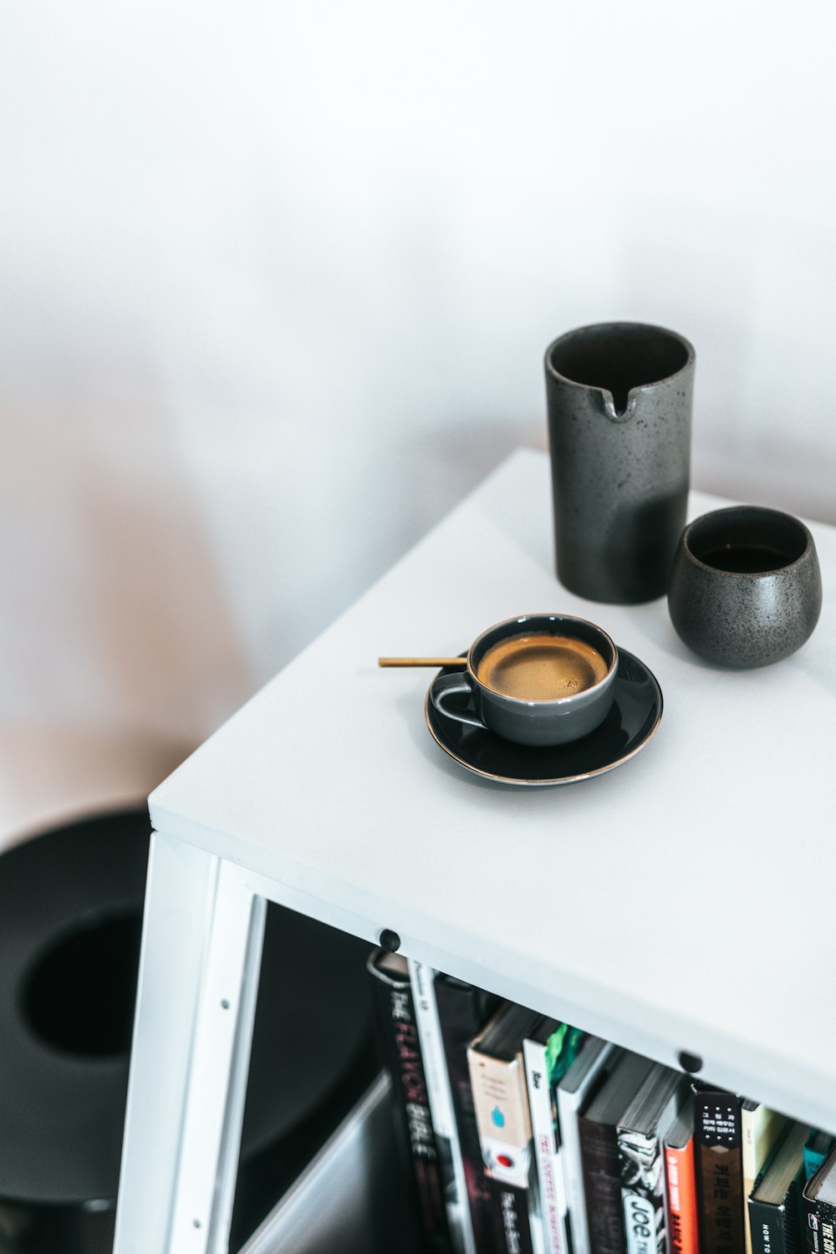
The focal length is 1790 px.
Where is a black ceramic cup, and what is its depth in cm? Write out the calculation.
Position in the image: (618, 456)
Edge pixels: (615, 601), (620, 323)
Span in pixels = √((620 − 615)² + (601 − 323)²) = 278 px
Physical span ≈ 15.6 cm
Depth = focal length × physical span ÷ span in pixels = 1790 × 15.6 ÷ 278 = 100.4 cm
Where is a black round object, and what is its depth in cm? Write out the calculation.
Position in the image: (745, 586)
Edge pixels: (731, 665), (758, 506)
Span in pixels = √((758 − 731)² + (665 − 506)²) = 161 px
Physical span ≈ 8.5 cm
Depth = focal length × physical span ÷ span in pixels = 1790 × 8.5 ÷ 161 = 94.5 cm
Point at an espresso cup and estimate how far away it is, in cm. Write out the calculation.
Position in the image: (535, 680)
Edge pixels: (432, 697), (615, 665)
Span in pixels = √((615 − 432)² + (697 − 665)²) = 186 px
Physical span ≈ 9.7 cm
Depth = focal length × physical span ÷ span in pixels = 1790 × 9.7 ÷ 186 = 93.3 cm
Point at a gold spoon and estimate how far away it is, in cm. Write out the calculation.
Position in the image: (421, 661)
Edge pixels: (378, 661), (466, 661)
Span in pixels = 466 − 378 = 88 px
Physical span ≈ 4.7 cm
Depth = focal length × physical span ÷ span in pixels = 1790 × 4.7 ÷ 88 = 95.6 cm
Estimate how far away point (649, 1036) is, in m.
0.815
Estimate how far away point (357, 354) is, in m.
1.314
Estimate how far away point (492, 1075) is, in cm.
99.6
